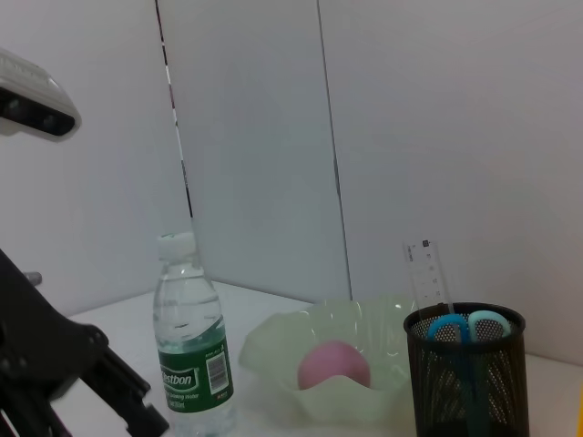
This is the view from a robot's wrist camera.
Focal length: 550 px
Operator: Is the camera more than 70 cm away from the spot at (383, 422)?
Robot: No
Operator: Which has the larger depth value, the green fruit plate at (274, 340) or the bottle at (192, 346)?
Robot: The green fruit plate
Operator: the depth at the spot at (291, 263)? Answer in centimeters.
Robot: About 84.9 cm
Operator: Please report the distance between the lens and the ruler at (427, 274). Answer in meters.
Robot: About 0.433 m
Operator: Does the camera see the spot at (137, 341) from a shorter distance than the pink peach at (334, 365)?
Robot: No
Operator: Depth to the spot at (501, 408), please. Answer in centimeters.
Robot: About 38.1 cm
